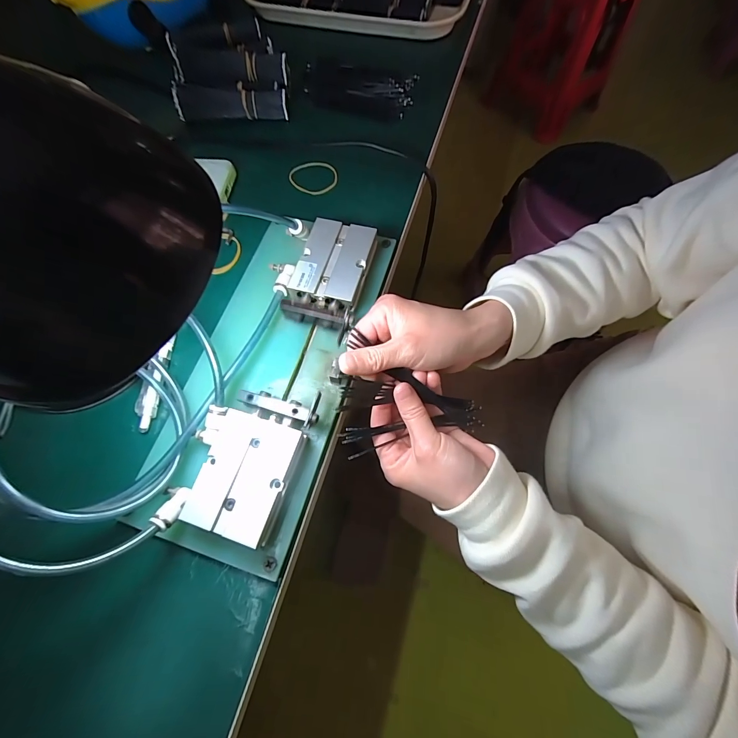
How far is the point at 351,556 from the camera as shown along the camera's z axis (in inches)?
36.79

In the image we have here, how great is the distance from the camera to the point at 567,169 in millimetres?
608

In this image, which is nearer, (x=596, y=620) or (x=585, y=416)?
(x=596, y=620)

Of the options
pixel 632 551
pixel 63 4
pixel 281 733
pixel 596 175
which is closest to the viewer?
pixel 632 551

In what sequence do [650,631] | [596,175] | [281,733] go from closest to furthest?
[650,631]
[596,175]
[281,733]

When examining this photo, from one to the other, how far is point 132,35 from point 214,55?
152 mm

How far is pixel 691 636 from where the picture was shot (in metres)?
0.213

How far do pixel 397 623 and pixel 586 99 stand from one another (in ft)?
6.479

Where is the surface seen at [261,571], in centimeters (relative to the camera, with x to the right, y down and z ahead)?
(-6.8, 12.8, 21.4)

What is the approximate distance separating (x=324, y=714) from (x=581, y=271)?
1009 millimetres

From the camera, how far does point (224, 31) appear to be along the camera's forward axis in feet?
1.400

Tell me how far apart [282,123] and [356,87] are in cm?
9.3

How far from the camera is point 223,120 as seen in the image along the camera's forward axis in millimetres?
375

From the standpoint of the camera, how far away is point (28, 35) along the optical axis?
383 mm

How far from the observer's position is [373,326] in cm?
25.2

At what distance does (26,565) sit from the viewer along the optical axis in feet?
0.551

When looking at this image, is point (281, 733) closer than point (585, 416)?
No

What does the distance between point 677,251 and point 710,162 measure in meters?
2.483

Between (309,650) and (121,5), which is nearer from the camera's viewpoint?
(121,5)

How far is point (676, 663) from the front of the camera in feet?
0.676

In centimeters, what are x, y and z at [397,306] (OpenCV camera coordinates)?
(2.1, -4.6, 24.8)

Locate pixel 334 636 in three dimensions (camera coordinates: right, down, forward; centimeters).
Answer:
(-8.3, 64.6, 81.6)

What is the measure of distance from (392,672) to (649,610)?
859 millimetres
